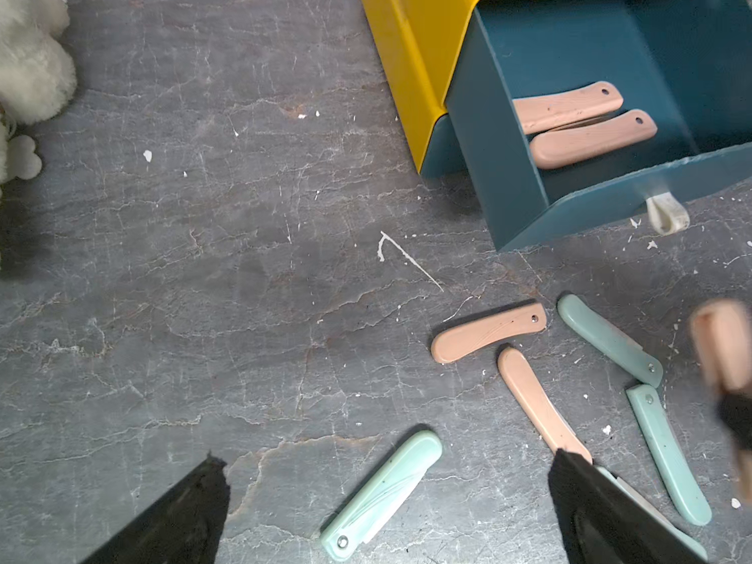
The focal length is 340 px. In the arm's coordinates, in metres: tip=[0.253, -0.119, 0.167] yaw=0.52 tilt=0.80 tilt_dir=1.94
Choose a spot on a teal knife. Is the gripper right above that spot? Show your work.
Teal knife: at (383, 491)
Where the gripper would land: (358, 437)
Error right in the image ≈ 0.017 m
Error up in the image ≈ -0.031 m
Image right, in the arm's axes = (cos(yaw), sin(yaw)) = (cos(0.52), sin(0.52)) = (0.868, 0.497)
Image up, in the arm's axes = (-sin(yaw), cos(yaw)) = (-0.497, 0.868)
Move = error right × image right + error up × image up = 0.017 × (0.868, 0.497) + (-0.031) × (-0.497, 0.868) = (0.030, -0.018) m
New position = tip + move = (0.253, -0.119) + (0.030, -0.018) = (0.283, -0.137) m
Distance to move = √(0.030² + (-0.018)²) = 0.035 m
Lined up (within 0.02 m)? 0.035 ≥ 0.02, so no
